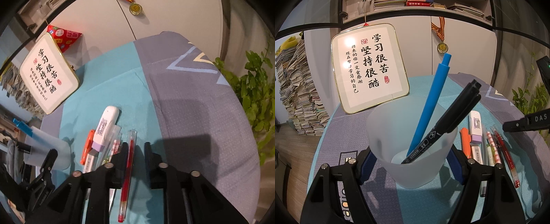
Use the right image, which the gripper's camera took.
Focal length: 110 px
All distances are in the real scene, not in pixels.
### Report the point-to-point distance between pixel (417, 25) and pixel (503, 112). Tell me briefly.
I'd say 558 mm.

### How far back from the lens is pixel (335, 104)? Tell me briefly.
The camera is 563 mm from pixel (335, 104).

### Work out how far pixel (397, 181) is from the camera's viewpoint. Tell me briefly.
107 mm.

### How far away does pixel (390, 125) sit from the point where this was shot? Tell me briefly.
Somewhere near 124 mm.

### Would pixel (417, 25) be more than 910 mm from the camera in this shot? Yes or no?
no

